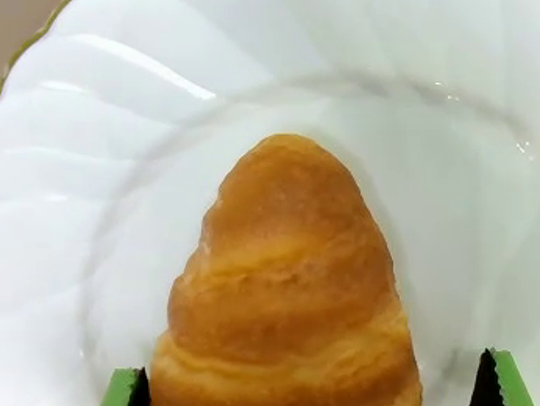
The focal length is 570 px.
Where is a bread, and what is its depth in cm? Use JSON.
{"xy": [289, 358], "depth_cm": 10.9}
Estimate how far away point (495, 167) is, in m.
0.124
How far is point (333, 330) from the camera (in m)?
0.110
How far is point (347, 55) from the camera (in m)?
0.117
